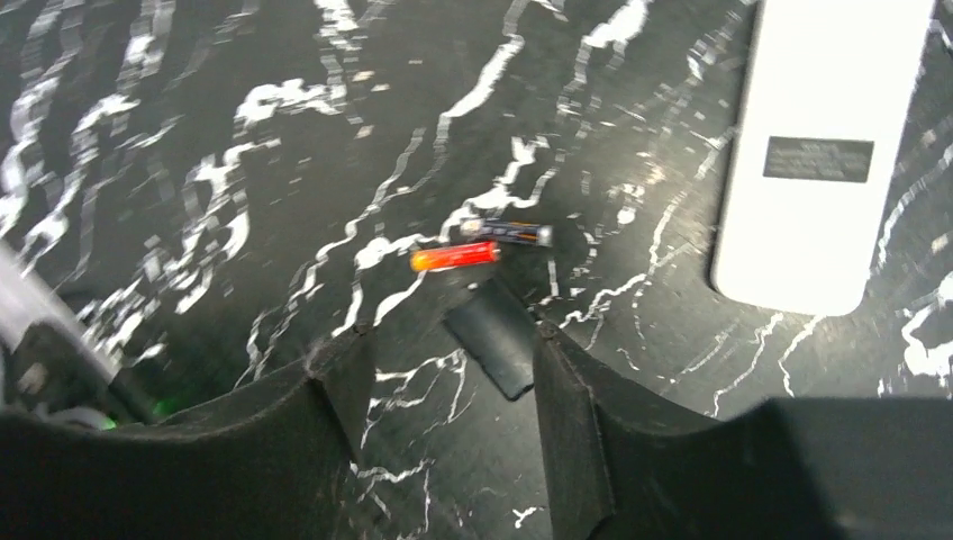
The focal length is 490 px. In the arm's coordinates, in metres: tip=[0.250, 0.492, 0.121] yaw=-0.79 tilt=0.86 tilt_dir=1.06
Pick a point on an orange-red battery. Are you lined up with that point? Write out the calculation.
Orange-red battery: pixel (474, 253)
Spot straight below the gripper: (519, 298)
Offset right in the image ≈ -0.020 m
Offset up in the image ≈ 0.023 m
Image right, in the arm's axes = (cos(yaw), sin(yaw)) = (cos(-0.79), sin(-0.79)) = (0.704, -0.710)
Image up, in the arm's axes = (-sin(yaw), cos(yaw)) = (0.710, 0.704)
Move = offset right · image right + offset up · image up = -0.020 · (0.704, -0.710) + 0.023 · (0.710, 0.704) = (0.002, 0.030) m
Goal = tip + move = (0.250, 0.492) + (0.002, 0.030) = (0.252, 0.522) m
Length of the move = √(0.002² + 0.030²) = 0.030 m
Lined up (within 0.02 m)? 0.030 ≥ 0.02, so no
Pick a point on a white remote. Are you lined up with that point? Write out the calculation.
White remote: pixel (835, 47)
Spot straight below the gripper: (519, 298)
Offset right in the image ≈ 0.126 m
Offset up in the image ≈ 0.100 m
Image right, in the arm's axes = (cos(yaw), sin(yaw)) = (cos(-0.79), sin(-0.79)) = (0.704, -0.710)
Image up, in the arm's axes = (-sin(yaw), cos(yaw)) = (0.710, 0.704)
Move = offset right · image right + offset up · image up = 0.126 · (0.704, -0.710) + 0.100 · (0.710, 0.704) = (0.160, -0.019) m
Goal = tip + move = (0.250, 0.492) + (0.160, -0.019) = (0.410, 0.473) m
Length of the move = √(0.160² + (-0.019)²) = 0.161 m
Lined up (within 0.02 m)? 0.161 ≥ 0.02, so no
